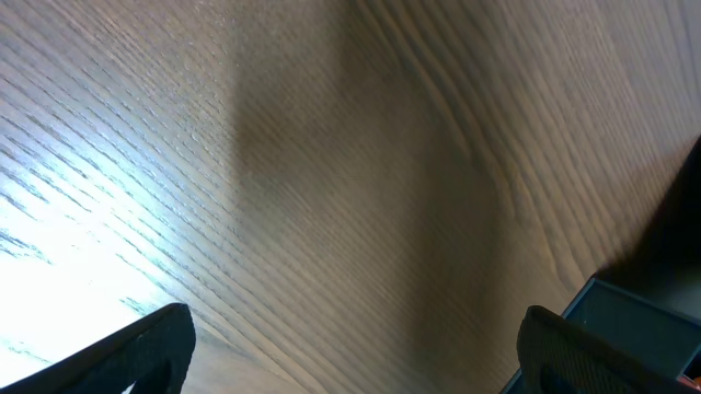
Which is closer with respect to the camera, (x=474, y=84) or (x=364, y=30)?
(x=364, y=30)

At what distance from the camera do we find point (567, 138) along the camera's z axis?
0.855 ft

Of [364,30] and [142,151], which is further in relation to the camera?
[364,30]

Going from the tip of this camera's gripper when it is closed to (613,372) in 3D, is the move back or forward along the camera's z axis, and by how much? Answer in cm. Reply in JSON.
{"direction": "back", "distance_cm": 3.4}

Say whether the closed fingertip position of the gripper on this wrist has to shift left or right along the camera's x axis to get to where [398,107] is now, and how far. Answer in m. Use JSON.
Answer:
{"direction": "right", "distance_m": 0.027}

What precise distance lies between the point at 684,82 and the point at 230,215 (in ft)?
1.22

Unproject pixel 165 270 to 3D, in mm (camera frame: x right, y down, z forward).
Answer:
(-97, 38, 183)

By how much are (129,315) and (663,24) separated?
1.352ft

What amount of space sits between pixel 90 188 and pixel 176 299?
0.07 m

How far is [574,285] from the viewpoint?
298 millimetres

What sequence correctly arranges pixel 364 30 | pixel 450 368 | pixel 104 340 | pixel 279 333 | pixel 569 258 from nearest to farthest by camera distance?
pixel 104 340 → pixel 364 30 → pixel 279 333 → pixel 450 368 → pixel 569 258

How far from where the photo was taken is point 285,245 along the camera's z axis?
20.3 cm

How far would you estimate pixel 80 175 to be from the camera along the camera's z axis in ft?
0.53

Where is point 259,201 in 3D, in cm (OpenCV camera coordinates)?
(-5.1, 0.2, 19.2)

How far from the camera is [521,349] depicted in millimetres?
94

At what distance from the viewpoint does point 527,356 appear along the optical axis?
0.09 meters

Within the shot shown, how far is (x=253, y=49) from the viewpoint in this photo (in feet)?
0.58

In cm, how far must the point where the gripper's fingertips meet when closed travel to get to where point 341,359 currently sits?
15.5

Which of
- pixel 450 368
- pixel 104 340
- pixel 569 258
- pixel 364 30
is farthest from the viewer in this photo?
pixel 569 258

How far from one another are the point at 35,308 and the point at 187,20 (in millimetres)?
153

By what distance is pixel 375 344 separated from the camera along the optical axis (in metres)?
0.24

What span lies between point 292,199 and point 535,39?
0.19 meters

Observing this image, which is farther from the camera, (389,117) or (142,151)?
(389,117)

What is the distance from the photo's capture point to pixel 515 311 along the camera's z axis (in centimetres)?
27.9

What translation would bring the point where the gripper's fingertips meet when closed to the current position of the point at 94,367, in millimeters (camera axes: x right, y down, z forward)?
(-44, -4, -34)

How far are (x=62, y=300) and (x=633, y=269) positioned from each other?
42.5cm

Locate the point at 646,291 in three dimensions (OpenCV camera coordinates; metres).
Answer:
(0.280, 0.090, 0.336)
